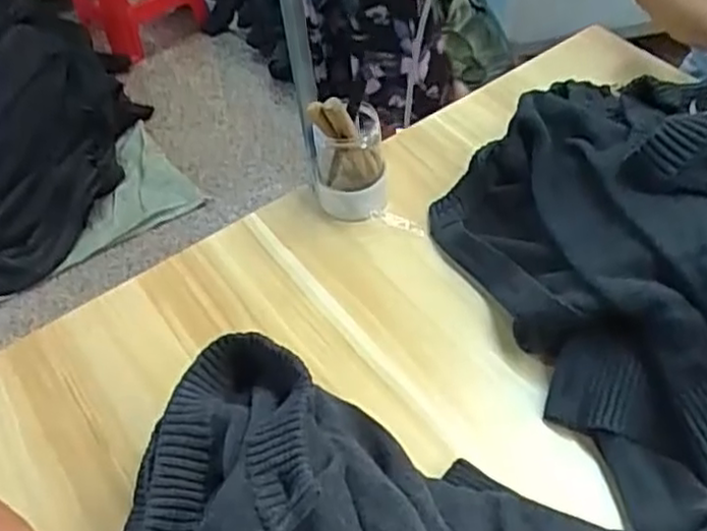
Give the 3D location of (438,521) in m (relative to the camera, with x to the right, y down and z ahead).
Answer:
(0.054, 0.163, 0.455)

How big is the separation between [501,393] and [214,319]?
11.96 inches

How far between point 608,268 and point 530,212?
12.7 cm

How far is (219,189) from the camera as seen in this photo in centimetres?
187.6

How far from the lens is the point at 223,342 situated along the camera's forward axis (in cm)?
58.0

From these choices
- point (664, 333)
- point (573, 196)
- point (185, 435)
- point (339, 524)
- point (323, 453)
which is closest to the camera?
point (339, 524)

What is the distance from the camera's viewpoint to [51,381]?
2.356 ft

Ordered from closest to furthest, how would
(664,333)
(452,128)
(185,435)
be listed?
(185,435) < (664,333) < (452,128)

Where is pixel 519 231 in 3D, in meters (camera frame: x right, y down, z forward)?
(0.174, -0.036, 0.744)

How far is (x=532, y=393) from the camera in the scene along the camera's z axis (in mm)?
672

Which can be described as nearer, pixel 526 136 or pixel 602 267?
pixel 602 267

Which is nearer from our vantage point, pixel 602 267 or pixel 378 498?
pixel 378 498

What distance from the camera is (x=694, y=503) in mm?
549

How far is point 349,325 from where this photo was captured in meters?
0.733

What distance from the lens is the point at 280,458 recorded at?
1.537 ft

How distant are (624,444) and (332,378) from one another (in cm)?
27.5

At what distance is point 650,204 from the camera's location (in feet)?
2.111

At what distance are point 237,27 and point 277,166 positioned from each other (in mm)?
683

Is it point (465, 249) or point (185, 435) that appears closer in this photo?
point (185, 435)

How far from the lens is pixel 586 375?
0.634 m

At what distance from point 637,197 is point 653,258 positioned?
0.238ft

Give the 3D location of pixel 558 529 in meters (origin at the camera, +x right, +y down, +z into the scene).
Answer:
(0.154, 0.198, 0.534)

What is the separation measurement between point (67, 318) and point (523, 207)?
0.495 meters
